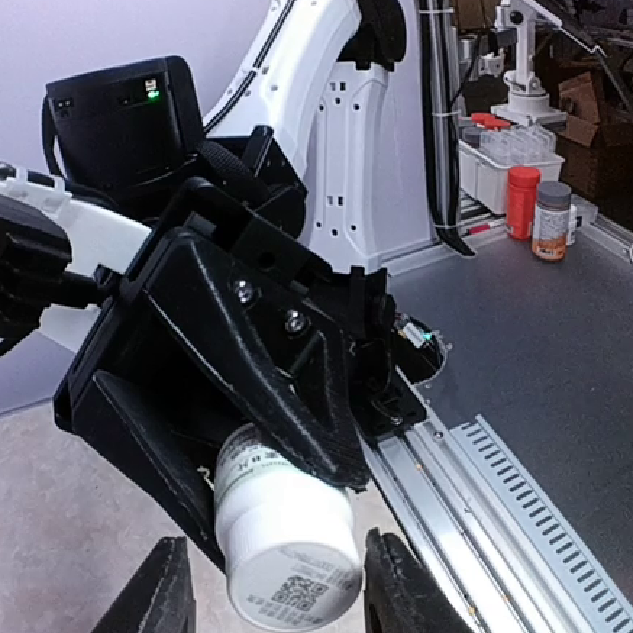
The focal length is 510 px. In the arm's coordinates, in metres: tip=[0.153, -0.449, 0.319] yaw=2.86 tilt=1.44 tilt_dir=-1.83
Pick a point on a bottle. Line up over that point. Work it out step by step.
Bottle: at (284, 523)
Going straight down, the gripper lands at: (277, 556)
Offset right in the picture: about 0.005 m
Offset up in the picture: about -0.002 m
Picture right, in the arm's axes = (cos(yaw), sin(yaw)) = (cos(2.86), sin(2.86)) = (-0.961, 0.278)
Picture up, in the arm's axes = (-sin(yaw), cos(yaw)) = (-0.278, -0.961)
Move = offset right * picture right + offset up * picture up = 0.005 * (-0.961, 0.278) + (-0.002) * (-0.278, -0.961) = (-0.004, 0.003) m
Goal = tip + move = (0.153, -0.449) + (-0.004, 0.003) = (0.149, -0.446) m
Distance to move = sqrt((-0.004)^2 + 0.003^2) = 0.005 m
Lined up to begin with (within 0.02 m)? 0.005 < 0.02, so yes
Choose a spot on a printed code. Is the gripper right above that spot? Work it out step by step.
Printed code: at (300, 593)
Going straight down, the gripper lands at: (277, 556)
Offset right in the picture: about 0.005 m
Offset up in the picture: about -0.010 m
Picture right, in the arm's axes = (cos(yaw), sin(yaw)) = (cos(2.86), sin(2.86)) = (-0.961, 0.278)
Picture up, in the arm's axes = (-sin(yaw), cos(yaw)) = (-0.278, -0.961)
Move = offset right * picture right + offset up * picture up = 0.005 * (-0.961, 0.278) + (-0.010) * (-0.278, -0.961) = (-0.002, 0.011) m
Goal = tip + move = (0.153, -0.449) + (-0.002, 0.011) = (0.151, -0.438) m
Distance to move = sqrt((-0.002)^2 + 0.011^2) = 0.011 m
Lined up (within 0.02 m)? 0.011 < 0.02, so yes
